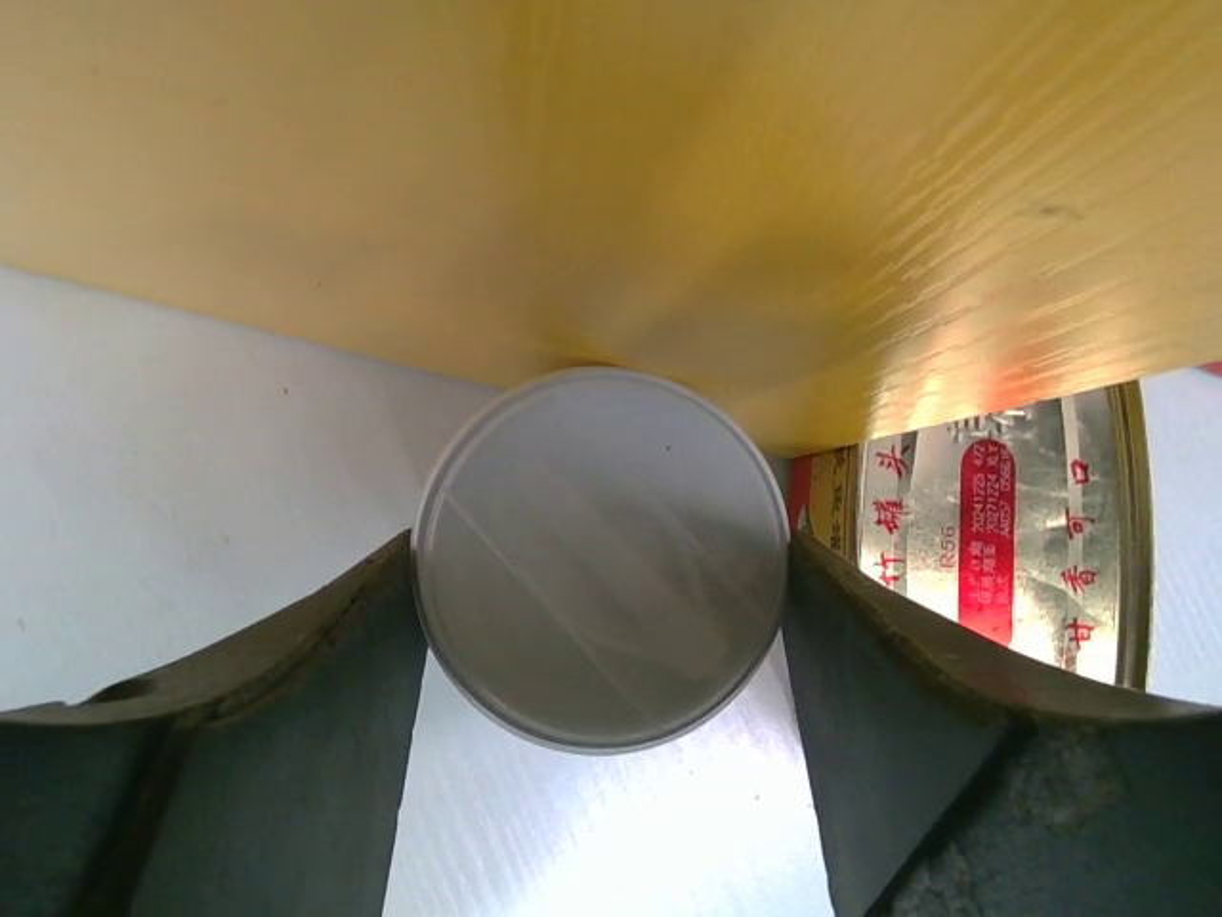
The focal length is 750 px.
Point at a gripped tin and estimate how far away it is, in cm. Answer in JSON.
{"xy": [600, 553], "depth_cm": 13.0}
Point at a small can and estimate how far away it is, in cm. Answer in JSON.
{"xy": [1003, 516], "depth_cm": 17.1}
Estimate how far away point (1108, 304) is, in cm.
6.7
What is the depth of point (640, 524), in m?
0.131
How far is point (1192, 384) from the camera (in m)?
0.220
